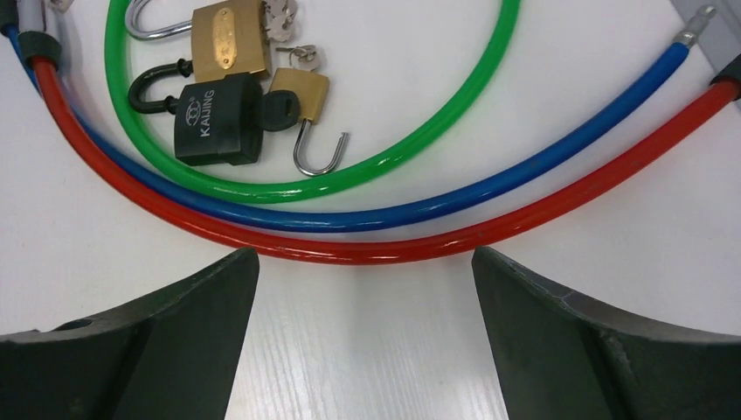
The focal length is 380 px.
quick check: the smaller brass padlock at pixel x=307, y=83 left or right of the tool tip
left

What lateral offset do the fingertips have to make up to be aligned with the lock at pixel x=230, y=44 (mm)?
92 mm left

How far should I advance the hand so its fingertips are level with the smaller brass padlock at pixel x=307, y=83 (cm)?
about 13.5 cm

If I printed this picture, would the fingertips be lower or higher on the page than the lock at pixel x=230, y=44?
lower

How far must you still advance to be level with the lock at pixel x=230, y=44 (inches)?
about 6.6 in

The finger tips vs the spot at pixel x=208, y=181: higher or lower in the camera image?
lower

